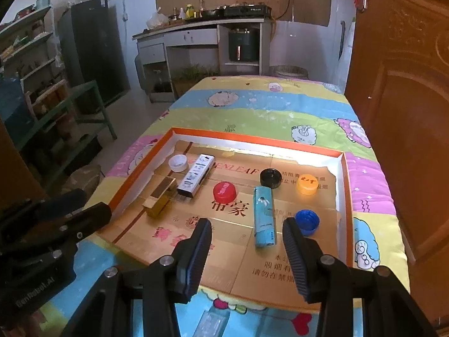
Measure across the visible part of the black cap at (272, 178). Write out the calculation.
Real span: about 3.0 cm
Endpoints: (260, 174), (280, 181)
Apparent span = sqrt((280 - 260)^2 + (181 - 174)^2) = 21 px
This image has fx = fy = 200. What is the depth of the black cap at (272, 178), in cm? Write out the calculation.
Distance from the camera = focal length * real span / apparent span = 200 * 3.0 / 21 = 28.6 cm
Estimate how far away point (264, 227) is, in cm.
20.8
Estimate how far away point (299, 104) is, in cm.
46.1
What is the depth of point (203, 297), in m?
0.167
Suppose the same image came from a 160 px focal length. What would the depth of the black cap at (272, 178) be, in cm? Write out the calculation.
Distance from the camera = focal length * real span / apparent span = 160 * 3.0 / 21 = 22.9 cm
